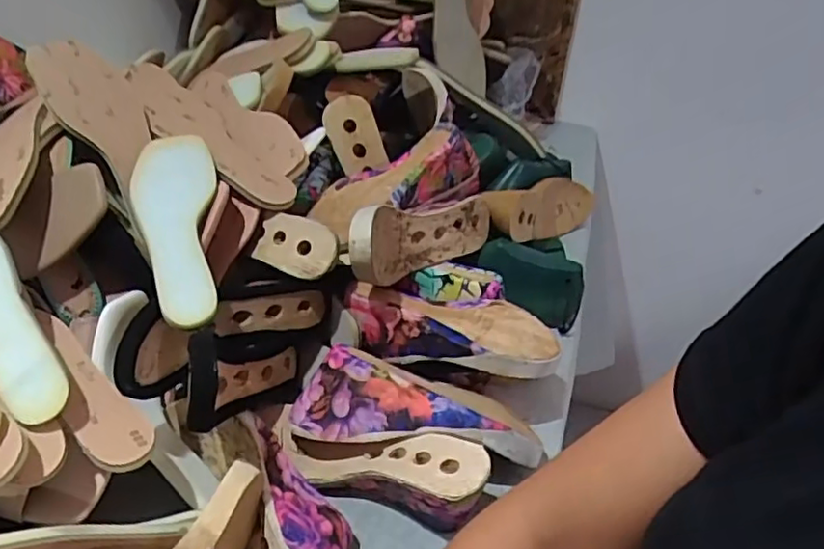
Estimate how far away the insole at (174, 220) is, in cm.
60.8
